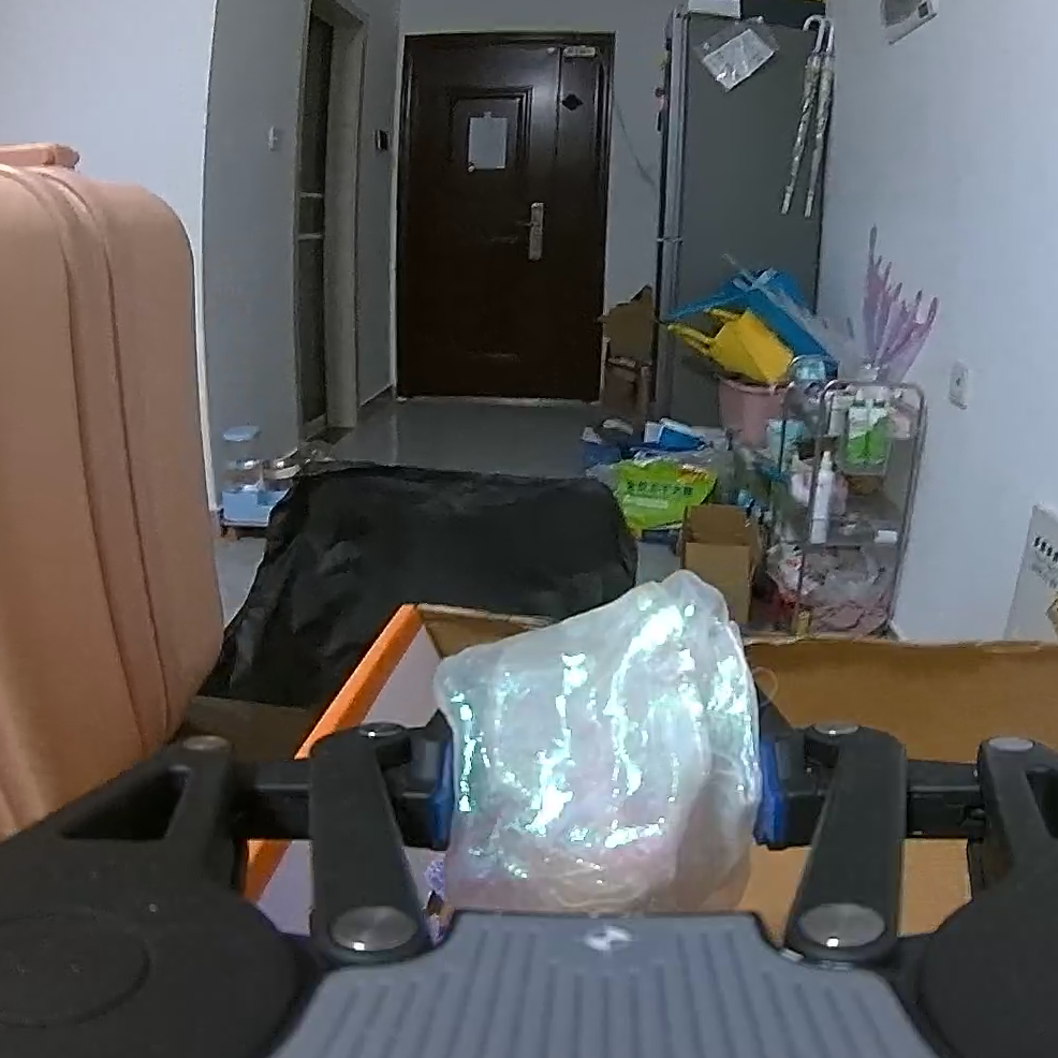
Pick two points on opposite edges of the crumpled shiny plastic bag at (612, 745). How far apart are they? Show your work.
True span: about 4.6 cm
Opposite edges: (452, 753), (760, 738)
Span in pixels = sqrt((760 - 452)^2 + (753 - 738)^2) = 308 px
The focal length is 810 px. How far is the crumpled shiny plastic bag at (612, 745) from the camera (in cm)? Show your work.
Depth = focal length * true span / span in pixels = 810 * 4.6 / 308 = 12.1 cm
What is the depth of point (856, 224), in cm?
221.8
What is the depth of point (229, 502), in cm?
240.1
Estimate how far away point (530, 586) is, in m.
0.99
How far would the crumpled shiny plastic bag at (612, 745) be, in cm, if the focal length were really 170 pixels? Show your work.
Depth = focal length * true span / span in pixels = 170 * 4.6 / 308 = 2.5 cm
